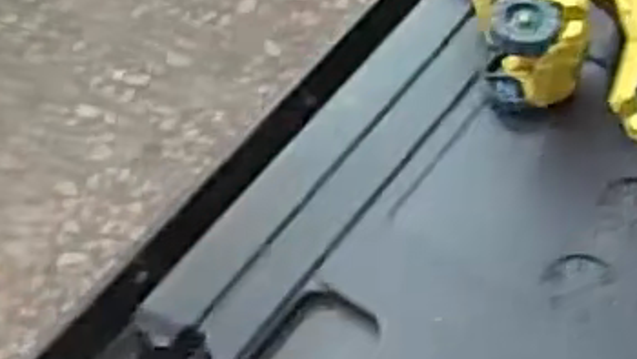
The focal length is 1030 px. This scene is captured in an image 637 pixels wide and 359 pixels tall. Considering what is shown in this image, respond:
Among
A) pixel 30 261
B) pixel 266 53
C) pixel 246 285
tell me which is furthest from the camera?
pixel 266 53

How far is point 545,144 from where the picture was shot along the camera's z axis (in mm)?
573

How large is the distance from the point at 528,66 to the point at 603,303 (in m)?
0.136

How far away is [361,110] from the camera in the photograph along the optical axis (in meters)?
0.604

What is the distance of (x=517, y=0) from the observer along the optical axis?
1.850ft

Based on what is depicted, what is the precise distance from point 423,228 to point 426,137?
0.062m

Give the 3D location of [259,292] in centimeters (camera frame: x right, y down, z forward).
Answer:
(-3.1, 6.0, 55.0)

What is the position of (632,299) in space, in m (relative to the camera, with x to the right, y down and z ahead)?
(0.158, 0.060, 0.504)

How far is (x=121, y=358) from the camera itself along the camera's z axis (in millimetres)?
572

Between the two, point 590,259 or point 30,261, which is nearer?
point 590,259

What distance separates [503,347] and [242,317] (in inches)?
5.39

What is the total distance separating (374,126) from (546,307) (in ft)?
0.498

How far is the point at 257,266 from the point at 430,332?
104 millimetres

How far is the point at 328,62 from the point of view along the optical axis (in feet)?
2.069

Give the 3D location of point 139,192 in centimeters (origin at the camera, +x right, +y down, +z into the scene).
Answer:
(-12.9, 1.0, 76.6)

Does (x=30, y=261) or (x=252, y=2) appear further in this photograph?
(x=252, y=2)

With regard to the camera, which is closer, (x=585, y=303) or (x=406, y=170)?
(x=585, y=303)

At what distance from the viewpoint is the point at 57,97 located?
831 mm

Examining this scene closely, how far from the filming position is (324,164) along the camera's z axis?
1.926ft

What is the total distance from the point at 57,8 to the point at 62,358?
0.419 m

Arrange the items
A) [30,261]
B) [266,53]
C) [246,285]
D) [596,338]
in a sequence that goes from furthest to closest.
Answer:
[266,53], [30,261], [246,285], [596,338]

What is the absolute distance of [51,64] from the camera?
2.795 ft

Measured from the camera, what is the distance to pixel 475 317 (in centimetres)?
51.4
